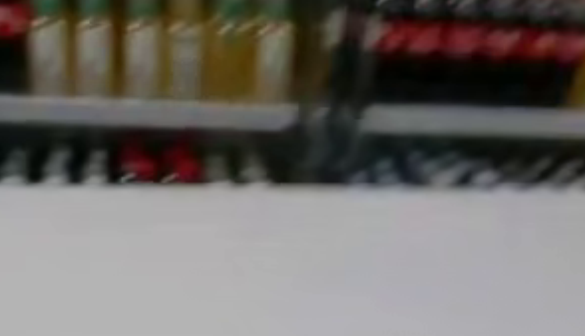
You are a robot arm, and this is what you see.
Depth reading at the surface at 420,269?
Answer:
approx. 0.513 meters
How far is the surface at 54,100 from the surface at 70,76?
Answer:
approx. 0.047 meters
The surface at 231,158 vs the surface at 70,76, which is nearer the lens?
Answer:
the surface at 70,76
Of the surface at 54,100 and the surface at 219,299, which lies nearer to the camera?
Answer:
the surface at 219,299
Find the distance between the surface at 458,179 and the camera.
Answer:
approx. 1.312 meters
I need to know if the surface at 154,321 is closer than 0.16 meters to the camera.
Answer:
no
Kindly provide the distance between the surface at 154,321 and the surface at 458,179.
Answer:
approx. 0.995 meters
